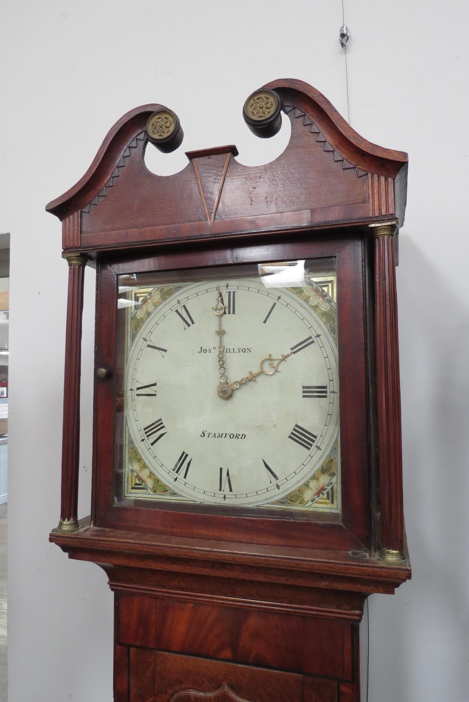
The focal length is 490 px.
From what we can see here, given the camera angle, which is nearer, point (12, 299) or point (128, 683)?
point (128, 683)

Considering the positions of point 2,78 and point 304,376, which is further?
point 2,78

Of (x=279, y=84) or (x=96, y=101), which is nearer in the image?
(x=279, y=84)

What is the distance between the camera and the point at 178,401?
82 cm

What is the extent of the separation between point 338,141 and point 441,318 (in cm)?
57

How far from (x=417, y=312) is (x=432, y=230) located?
0.20 meters

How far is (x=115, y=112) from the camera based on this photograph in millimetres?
1399

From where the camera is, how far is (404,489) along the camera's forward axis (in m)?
1.14

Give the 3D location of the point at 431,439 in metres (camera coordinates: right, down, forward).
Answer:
(0.46, 0.20, 1.13)

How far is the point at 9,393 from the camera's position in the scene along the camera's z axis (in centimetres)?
143

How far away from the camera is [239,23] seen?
131cm

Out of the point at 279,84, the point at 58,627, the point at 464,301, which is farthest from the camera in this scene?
the point at 58,627

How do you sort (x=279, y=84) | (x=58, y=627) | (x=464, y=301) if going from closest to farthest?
1. (x=279, y=84)
2. (x=464, y=301)
3. (x=58, y=627)

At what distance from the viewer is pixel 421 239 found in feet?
3.81

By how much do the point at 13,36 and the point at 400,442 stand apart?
1.65 m

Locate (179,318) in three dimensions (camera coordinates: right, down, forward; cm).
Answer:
(-9, -6, 83)

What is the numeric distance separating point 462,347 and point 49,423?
111cm

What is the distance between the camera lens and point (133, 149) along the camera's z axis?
84 centimetres

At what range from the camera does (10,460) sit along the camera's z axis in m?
1.42

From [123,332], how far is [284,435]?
0.33 m

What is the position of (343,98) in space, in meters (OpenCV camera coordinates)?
(0.27, -0.63, 1.22)

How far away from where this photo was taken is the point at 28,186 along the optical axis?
1.45 m

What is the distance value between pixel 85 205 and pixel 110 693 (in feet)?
4.15
